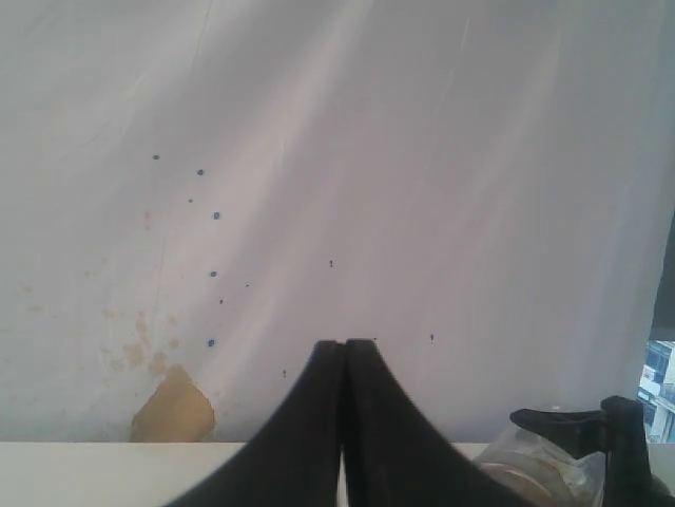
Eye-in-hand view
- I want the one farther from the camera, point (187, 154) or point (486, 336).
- In this photo, of point (187, 154) and point (486, 336), the more distant one is point (486, 336).
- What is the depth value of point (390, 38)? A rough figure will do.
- Seen from the camera, point (390, 38) lies at a depth of 74cm.
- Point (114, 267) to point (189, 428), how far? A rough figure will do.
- Straight-line distance, point (114, 267) to point (189, 428): 27cm.
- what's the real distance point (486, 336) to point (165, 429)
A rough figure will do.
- The distance of point (486, 336) from point (165, 429) is about 53cm.
